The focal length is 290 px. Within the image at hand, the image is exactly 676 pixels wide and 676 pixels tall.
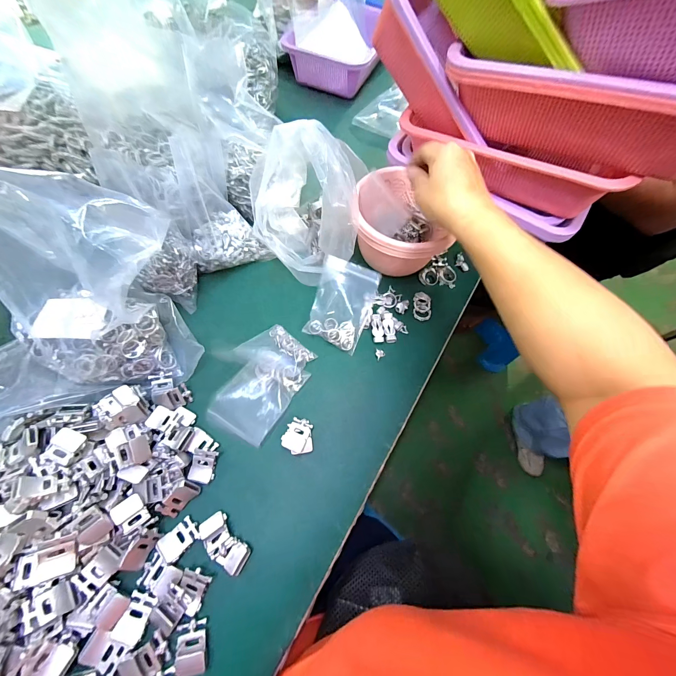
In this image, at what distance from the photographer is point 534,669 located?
0.144m

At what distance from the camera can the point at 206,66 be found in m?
0.422

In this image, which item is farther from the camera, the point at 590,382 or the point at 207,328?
the point at 207,328

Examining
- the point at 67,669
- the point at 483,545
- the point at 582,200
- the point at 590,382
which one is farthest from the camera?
the point at 483,545

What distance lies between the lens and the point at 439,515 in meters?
0.932

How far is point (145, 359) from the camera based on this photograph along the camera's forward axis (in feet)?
1.145

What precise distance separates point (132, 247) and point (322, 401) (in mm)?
256

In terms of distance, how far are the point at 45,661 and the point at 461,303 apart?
0.576 metres

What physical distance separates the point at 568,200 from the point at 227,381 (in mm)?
506

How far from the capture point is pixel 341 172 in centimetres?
33.6

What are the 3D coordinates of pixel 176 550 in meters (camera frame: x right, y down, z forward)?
(-0.161, 0.212, 0.288)

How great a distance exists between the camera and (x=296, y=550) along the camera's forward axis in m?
0.302

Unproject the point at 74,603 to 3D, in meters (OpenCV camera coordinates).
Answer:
(-0.239, 0.241, 0.261)

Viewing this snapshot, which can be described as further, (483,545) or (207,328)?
(483,545)

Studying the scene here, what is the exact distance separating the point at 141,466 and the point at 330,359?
0.236 metres

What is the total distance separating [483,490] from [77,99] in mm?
1240

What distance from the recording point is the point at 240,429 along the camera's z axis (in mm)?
336

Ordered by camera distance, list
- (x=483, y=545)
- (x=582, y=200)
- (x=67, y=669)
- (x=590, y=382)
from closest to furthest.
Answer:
(x=590, y=382) → (x=67, y=669) → (x=582, y=200) → (x=483, y=545)

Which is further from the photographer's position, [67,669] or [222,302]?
[222,302]

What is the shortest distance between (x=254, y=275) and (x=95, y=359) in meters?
0.221

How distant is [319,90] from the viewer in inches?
25.70

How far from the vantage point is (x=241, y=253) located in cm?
42.0

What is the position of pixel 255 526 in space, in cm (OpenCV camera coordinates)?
(-8.8, 20.1, 30.8)
